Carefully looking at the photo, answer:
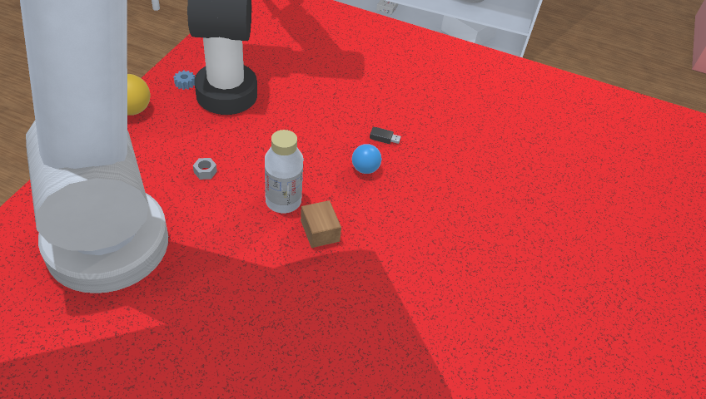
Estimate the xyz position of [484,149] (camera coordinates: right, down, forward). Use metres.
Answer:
(0.189, -0.073, 0.907)

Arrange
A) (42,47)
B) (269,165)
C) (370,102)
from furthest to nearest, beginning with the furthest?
(370,102) > (269,165) > (42,47)

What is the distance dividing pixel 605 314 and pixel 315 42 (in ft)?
2.021

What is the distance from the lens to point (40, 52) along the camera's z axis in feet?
1.664

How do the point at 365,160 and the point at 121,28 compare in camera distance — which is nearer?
the point at 121,28

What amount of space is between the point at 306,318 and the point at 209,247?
0.494 feet

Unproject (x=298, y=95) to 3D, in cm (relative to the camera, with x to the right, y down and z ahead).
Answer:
(-8.2, -15.8, 95.0)

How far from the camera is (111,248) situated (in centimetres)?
68.5

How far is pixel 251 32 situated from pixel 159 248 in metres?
0.476

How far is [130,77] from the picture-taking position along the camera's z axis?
855mm

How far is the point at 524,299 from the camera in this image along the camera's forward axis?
2.425 feet

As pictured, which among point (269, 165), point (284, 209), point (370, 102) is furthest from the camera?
point (370, 102)

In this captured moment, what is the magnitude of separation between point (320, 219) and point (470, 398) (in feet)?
0.866

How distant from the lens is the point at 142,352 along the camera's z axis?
652mm

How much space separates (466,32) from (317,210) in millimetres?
2002

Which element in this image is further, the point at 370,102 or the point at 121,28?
the point at 370,102

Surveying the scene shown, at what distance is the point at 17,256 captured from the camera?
2.348ft

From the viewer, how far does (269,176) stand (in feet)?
2.471

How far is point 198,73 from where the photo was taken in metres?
0.908

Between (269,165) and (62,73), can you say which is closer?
(62,73)

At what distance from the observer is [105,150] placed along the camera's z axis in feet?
1.932

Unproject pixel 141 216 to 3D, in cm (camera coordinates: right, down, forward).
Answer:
(-21.6, 1.7, 64.3)

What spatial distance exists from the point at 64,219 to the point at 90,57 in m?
0.175
